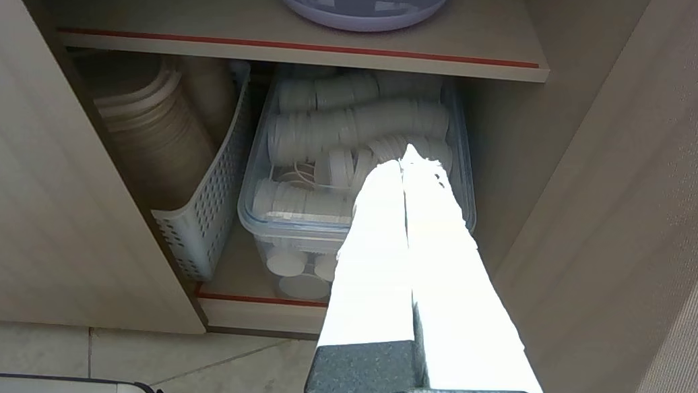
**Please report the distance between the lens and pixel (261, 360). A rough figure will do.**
About 0.73 metres.

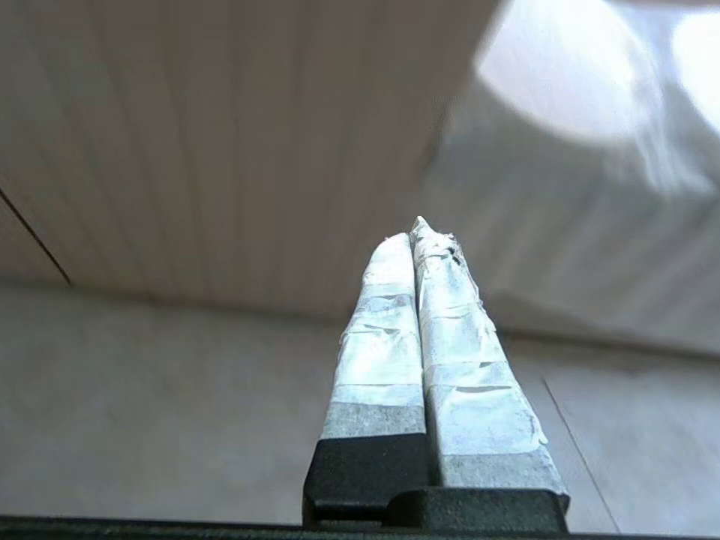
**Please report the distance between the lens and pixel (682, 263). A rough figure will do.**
About 0.59 metres.

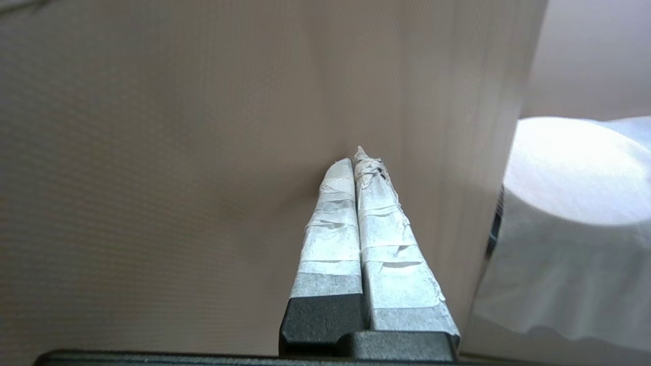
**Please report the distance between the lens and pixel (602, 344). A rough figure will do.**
About 0.61 metres.

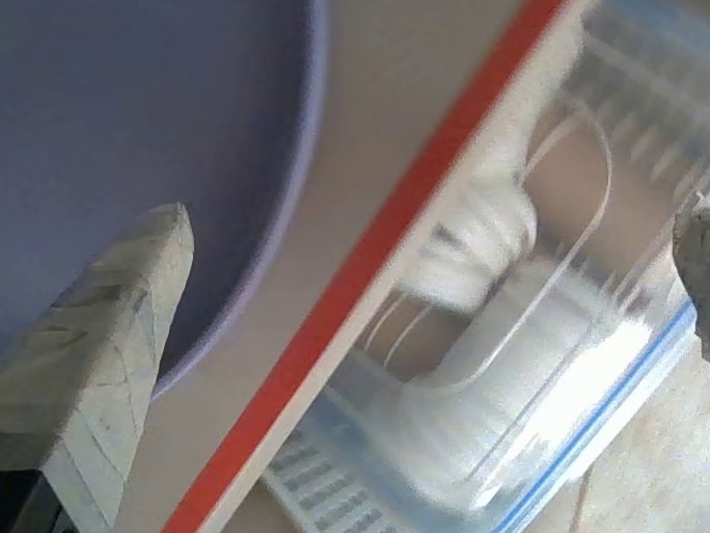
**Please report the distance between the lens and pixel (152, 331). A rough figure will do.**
About 0.11 metres.

